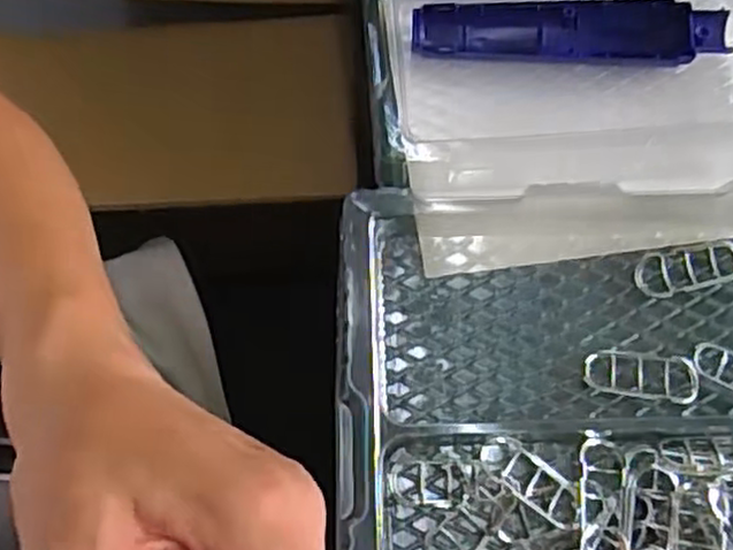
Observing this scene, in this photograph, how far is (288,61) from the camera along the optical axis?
644 mm

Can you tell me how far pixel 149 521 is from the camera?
0.218 metres

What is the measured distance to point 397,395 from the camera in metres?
0.388

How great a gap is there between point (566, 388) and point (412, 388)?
0.074 m

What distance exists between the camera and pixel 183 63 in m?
0.648

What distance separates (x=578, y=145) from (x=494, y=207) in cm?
5.8

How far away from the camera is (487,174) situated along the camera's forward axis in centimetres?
42.3

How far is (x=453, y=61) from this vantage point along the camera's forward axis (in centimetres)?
44.9

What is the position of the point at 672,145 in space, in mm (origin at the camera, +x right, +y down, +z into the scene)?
(160, -68, 418)

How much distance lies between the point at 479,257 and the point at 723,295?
0.122m

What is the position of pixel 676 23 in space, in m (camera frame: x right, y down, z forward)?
(0.171, -0.139, 0.439)

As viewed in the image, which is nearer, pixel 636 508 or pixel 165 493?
pixel 165 493

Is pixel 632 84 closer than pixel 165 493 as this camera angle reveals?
No

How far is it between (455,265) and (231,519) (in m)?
0.226

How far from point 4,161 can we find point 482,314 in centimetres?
24.1

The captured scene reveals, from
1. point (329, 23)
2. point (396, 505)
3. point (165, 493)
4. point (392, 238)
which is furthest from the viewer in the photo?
point (329, 23)

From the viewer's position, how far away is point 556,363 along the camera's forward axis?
391 mm

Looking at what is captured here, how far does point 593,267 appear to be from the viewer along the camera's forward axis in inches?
16.04

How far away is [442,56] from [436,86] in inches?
0.67

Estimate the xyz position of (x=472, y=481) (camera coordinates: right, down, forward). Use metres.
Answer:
(0.049, 0.095, 0.369)

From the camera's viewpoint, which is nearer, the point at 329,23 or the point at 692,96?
the point at 692,96

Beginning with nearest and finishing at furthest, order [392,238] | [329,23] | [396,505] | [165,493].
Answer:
[165,493] → [396,505] → [392,238] → [329,23]

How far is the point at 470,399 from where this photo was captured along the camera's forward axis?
38.4 centimetres
